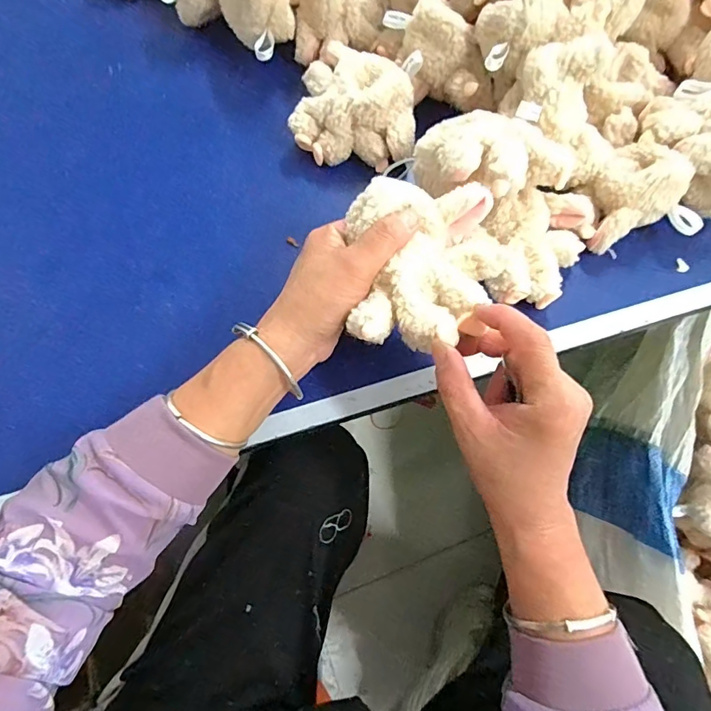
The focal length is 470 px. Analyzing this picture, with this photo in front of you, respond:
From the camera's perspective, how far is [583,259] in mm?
416

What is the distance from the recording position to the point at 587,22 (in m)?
0.375

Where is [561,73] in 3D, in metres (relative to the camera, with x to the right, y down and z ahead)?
(0.162, -0.221, 0.366)

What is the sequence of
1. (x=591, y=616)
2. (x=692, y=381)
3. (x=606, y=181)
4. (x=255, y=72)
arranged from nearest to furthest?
(x=591, y=616) → (x=606, y=181) → (x=255, y=72) → (x=692, y=381)

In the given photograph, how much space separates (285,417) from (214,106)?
33.7cm

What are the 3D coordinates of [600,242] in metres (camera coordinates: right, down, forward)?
(0.213, -0.098, 0.407)

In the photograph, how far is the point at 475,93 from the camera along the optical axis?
1.410 ft

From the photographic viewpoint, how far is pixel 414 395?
0.377 metres

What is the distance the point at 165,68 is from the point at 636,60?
0.467m

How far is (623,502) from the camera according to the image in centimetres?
54.8

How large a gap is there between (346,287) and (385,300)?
0.089ft

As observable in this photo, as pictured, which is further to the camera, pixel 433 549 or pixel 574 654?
pixel 433 549

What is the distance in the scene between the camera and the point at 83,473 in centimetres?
28.9

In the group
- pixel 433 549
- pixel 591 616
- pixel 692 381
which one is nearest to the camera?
pixel 591 616

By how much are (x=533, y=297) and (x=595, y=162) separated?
13.4 centimetres

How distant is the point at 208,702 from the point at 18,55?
2.174 feet

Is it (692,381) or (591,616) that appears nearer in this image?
(591,616)

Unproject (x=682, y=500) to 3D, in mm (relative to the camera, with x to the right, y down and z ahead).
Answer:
(393, 175, 562)

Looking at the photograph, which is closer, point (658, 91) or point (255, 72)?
point (658, 91)

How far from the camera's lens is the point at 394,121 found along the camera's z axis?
0.428 m

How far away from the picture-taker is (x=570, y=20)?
379 mm

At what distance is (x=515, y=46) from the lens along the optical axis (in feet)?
1.294

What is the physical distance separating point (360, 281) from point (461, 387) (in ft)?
0.310
